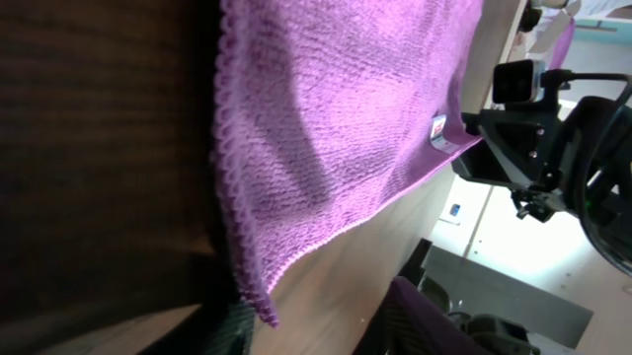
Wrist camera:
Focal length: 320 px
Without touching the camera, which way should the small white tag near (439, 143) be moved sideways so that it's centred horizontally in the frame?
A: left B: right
A
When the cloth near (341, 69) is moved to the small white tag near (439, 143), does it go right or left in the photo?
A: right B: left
A
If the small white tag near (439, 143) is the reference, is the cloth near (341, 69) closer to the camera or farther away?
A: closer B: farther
A
